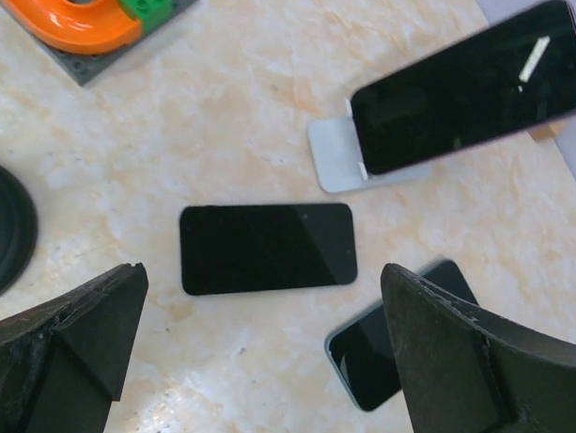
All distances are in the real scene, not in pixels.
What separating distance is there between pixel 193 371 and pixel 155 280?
0.075 meters

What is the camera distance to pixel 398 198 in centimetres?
38.2

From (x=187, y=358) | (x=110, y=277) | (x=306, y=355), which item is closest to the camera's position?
(x=110, y=277)

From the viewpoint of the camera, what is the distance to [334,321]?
34.5 cm

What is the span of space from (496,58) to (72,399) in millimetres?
285

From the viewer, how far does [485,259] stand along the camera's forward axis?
0.403 meters

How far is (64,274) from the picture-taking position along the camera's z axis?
28.6cm

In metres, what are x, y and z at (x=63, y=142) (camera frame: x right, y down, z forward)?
(-0.170, -0.056, 0.298)

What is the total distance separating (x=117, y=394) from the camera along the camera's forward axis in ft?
0.411

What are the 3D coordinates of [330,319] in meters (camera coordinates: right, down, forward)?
(0.035, 0.087, 0.344)

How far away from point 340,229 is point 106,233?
0.614 feet

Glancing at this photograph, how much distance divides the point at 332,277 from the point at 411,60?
0.767 ft

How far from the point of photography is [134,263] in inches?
11.88

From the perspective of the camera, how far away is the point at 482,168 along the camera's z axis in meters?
0.418

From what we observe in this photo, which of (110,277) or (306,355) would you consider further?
(306,355)

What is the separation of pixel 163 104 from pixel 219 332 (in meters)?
0.188

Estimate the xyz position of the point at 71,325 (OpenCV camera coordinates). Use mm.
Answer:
(-51, 26, 93)

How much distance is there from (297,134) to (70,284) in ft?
0.716

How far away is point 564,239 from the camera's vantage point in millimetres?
438

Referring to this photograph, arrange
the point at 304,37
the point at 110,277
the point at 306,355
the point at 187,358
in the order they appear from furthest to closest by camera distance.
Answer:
the point at 304,37
the point at 306,355
the point at 187,358
the point at 110,277

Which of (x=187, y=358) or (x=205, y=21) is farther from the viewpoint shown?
(x=205, y=21)

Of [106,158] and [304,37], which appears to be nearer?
[106,158]

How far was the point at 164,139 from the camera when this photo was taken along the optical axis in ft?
1.057
